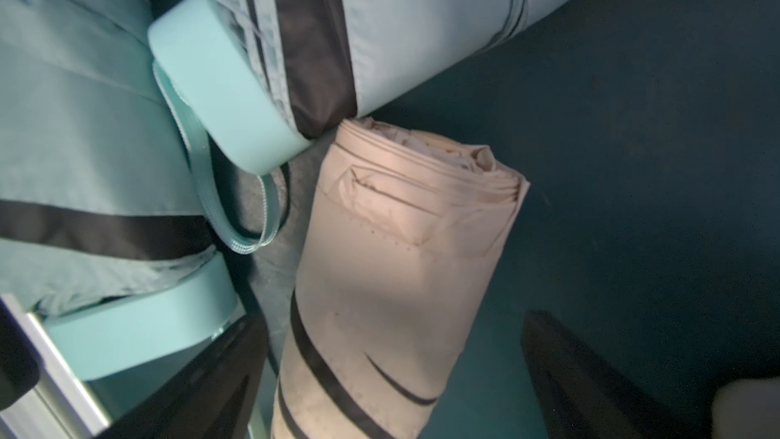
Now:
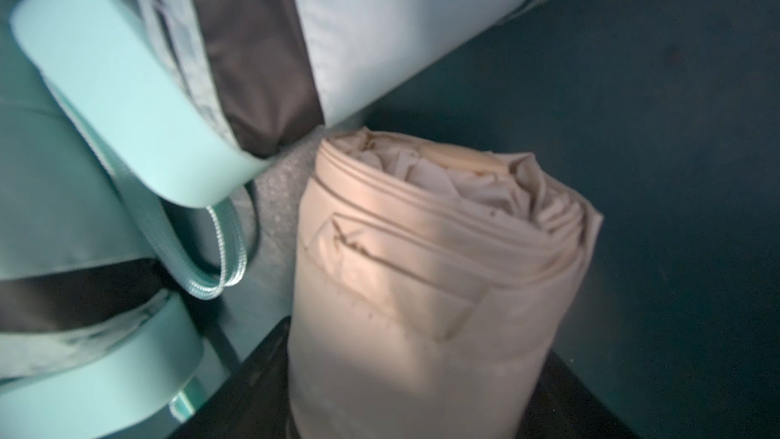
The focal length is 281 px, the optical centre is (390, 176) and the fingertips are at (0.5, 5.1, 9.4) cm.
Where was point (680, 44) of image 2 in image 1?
[599, 75]
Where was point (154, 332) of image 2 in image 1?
[208, 274]
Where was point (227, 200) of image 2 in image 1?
[268, 176]
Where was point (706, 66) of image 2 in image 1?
[617, 91]
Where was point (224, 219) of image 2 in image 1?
[268, 188]
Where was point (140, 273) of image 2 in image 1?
[200, 226]
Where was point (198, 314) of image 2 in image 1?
[233, 272]
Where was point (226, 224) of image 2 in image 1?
[269, 192]
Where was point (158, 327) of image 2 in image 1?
[210, 272]
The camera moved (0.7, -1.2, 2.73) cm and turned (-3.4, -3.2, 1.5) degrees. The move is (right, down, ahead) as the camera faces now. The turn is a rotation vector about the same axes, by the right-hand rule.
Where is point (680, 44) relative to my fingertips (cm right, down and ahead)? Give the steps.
Same point in image 1: (599, 75)
Lens distortion: small
Without the rotation = (599, 75) rotated by (3.4, 3.2, -1.5) degrees = (627, 44)
Shift in x = 627 − 680 = -53 px
Pixels from centre = 627 − 390 = 237 px
Depth = (focal length × move right − pixels from centre × move ahead) ÷ shift = (281 × 0.7 − 237 × 2.73) ÷ (-53) = (196.7 − 647.01) ÷ (-53) = -450.31 ÷ (-53) = 8.5 cm
Right of the camera ≈ 8.8 cm
Down from the camera ≈ -3.7 cm
Offset = (right, down, depth) − fingertips = (8.8, -3.7, 8.5) − (0.5, 5.1, 9.4) = (8.3, -8.8, -0.9) cm
Between the fingers? no
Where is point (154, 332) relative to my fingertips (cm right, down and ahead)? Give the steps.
Same point in image 1: (208, 274)
Lens distortion: small
Without the rotation = (208, 274) rotated by (3.4, 3.2, -1.5) degrees = (235, 257)
Shift in x = 235 − 154 = 81 px
Pixels from centre = 235 − 390 = -155 px
Depth = (focal length × move right − pixels from centre × move ahead) ÷ shift = (281 × 0.7 − (-155) × 2.73) ÷ 81 = (196.7 − (-423.15)) ÷ 81 = 619.85 ÷ 81 = 7.7 cm
Right of the camera ≈ -6.4 cm
Down from the camera ≈ 4.0 cm
Offset = (right, down, depth) − fingertips = (-6.4, 4.0, 7.7) − (0.5, 5.1, 9.4) = (-6.9, -1.1, -1.7) cm
Between the fingers? no
